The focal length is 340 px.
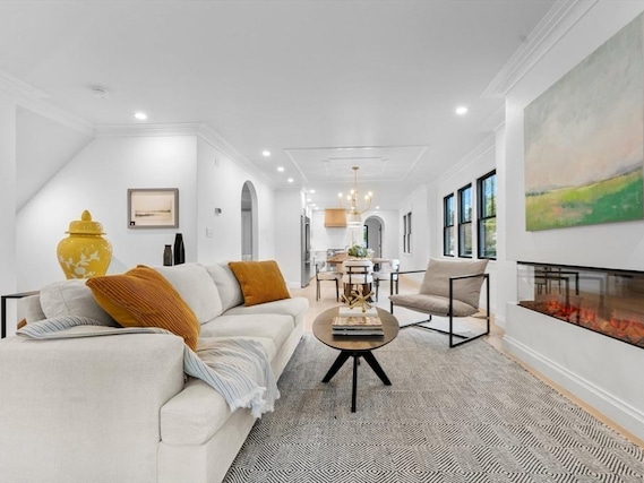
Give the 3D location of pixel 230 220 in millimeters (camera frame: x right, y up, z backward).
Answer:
(-1461, 345, -5531)

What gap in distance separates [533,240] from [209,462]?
8.95 feet

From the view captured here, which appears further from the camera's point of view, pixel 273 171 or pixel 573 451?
pixel 273 171

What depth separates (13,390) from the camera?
132 centimetres

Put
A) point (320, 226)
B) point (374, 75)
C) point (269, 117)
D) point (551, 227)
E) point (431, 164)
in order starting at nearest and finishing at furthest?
point (551, 227) → point (374, 75) → point (269, 117) → point (431, 164) → point (320, 226)

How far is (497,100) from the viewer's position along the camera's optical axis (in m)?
3.51

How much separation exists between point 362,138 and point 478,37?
94.2 inches

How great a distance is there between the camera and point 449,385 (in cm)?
245

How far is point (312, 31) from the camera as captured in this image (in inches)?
95.7

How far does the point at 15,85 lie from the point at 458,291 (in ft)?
15.6

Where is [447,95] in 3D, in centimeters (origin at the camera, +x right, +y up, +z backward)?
(128, 148, -341)

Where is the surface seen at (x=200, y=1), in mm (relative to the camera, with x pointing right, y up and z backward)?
(-753, 1499, -2162)

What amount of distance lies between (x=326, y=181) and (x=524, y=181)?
5457 millimetres

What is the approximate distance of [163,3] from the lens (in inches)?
86.3

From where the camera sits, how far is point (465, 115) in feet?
12.9

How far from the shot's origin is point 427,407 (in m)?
2.12

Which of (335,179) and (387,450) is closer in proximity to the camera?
(387,450)

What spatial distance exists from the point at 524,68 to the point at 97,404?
355 centimetres

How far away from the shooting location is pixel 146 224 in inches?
175

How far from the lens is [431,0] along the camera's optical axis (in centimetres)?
209

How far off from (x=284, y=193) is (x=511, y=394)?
7118 millimetres

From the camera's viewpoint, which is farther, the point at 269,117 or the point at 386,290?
the point at 386,290

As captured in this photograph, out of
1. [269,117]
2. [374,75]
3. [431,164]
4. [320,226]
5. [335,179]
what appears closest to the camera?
[374,75]
